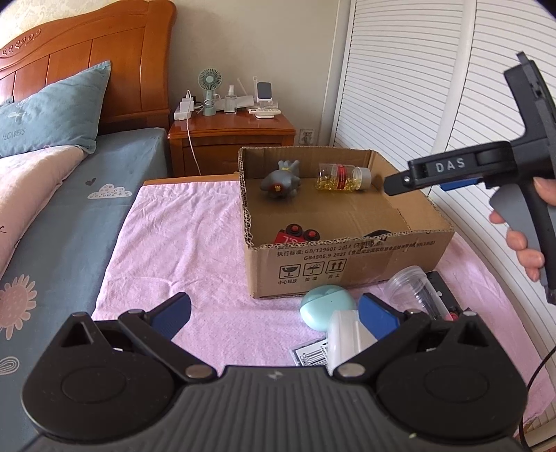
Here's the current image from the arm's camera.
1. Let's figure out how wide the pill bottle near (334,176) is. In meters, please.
0.043 m.
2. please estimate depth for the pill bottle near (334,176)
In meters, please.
0.401 m.
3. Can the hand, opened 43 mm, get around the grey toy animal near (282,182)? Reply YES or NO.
NO.
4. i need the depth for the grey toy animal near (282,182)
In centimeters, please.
36.3 cm.
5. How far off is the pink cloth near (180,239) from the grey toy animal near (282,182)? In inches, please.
6.4 in.
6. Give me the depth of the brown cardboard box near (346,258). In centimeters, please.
25.0 cm.
